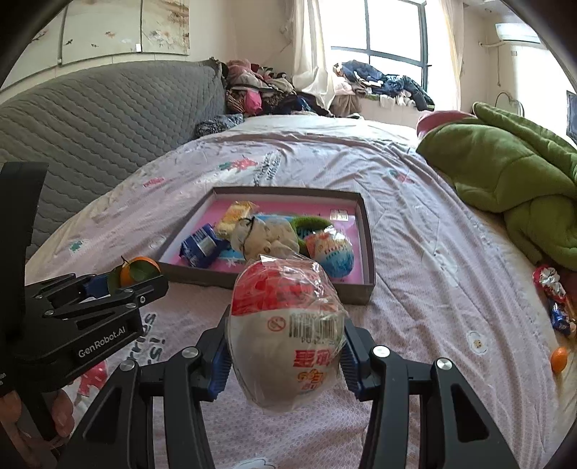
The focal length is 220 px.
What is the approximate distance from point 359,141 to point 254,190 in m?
0.500

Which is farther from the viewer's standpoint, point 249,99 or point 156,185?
point 249,99

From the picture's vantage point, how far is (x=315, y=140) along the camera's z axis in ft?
2.445

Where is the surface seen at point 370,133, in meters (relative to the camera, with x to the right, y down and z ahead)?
(0.434, -0.612, 0.963)

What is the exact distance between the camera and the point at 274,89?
1.542 metres

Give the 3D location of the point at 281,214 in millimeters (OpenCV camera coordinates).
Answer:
(-9, -67, 388)

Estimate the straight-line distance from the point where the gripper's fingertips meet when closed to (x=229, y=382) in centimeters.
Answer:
10.6

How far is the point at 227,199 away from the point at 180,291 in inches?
9.18

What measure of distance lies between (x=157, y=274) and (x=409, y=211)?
422 mm

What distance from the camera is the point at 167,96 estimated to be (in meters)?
0.840

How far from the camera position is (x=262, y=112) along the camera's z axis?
5.027ft

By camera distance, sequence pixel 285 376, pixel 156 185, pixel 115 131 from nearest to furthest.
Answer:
pixel 285 376 → pixel 156 185 → pixel 115 131

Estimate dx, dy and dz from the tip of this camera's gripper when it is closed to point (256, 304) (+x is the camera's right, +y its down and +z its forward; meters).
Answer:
(-0.012, -0.018, -0.050)

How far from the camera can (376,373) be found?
0.219 ft

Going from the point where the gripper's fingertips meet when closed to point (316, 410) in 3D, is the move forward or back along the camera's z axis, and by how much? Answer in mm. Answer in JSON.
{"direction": "forward", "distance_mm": 24}

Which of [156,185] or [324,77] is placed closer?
[156,185]

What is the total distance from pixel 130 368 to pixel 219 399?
0.432 feet

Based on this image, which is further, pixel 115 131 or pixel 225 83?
pixel 225 83

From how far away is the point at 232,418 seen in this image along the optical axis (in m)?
0.145

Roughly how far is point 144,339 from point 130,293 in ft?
0.460

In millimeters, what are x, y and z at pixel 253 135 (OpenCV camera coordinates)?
(-133, -473, 799)

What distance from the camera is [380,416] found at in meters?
0.044

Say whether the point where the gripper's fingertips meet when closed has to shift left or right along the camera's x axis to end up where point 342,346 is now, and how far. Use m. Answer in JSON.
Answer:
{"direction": "right", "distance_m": 0.022}

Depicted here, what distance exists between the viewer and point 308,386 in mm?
71

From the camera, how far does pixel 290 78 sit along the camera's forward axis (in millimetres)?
1830

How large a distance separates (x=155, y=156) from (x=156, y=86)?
1.349 ft

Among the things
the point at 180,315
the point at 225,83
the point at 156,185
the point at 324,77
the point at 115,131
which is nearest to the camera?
the point at 180,315
